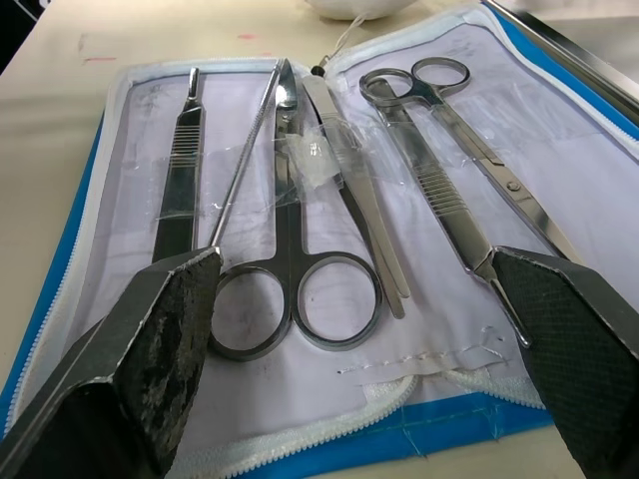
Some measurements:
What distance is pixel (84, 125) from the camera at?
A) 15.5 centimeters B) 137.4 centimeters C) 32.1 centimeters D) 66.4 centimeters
A)
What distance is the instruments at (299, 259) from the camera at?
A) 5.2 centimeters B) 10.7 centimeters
B)
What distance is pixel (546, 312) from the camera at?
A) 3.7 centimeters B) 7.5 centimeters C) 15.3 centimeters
B)
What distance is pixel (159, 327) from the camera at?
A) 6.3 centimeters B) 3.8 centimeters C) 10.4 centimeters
A)
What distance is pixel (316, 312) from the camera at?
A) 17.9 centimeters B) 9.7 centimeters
B)
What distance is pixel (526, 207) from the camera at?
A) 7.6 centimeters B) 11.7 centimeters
B)
